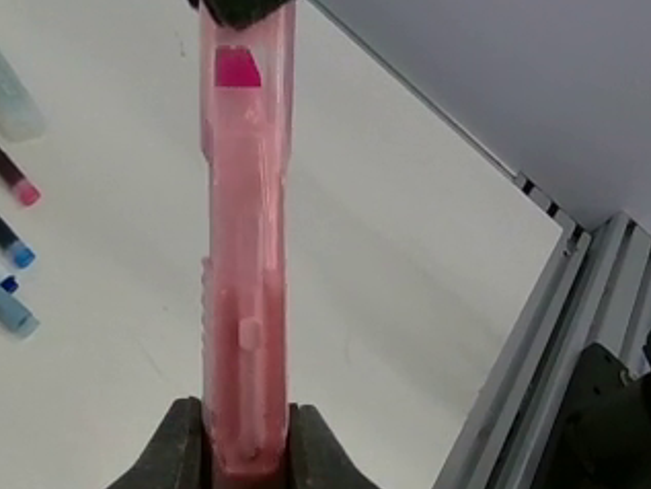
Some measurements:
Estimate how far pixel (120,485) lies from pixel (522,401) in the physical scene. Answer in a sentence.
The vector from pixel (522,401) to pixel (120,485) has a length of 456 mm.
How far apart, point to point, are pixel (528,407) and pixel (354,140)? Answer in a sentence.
The segment joining pixel (528,407) and pixel (354,140) has a length of 226 mm.
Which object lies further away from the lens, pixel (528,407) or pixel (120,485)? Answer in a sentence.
Given pixel (528,407) and pixel (120,485), the farther one from the lens is pixel (528,407).
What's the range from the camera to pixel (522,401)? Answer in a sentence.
The camera depth at pixel (522,401) is 521 mm.
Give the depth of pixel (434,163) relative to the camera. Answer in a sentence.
The distance between the camera and pixel (434,163) comes out to 640 mm.
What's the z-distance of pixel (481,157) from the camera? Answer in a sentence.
Pixel (481,157) appears at a camera distance of 690 mm.
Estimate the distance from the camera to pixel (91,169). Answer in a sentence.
The camera is separated from pixel (91,169) by 437 mm.
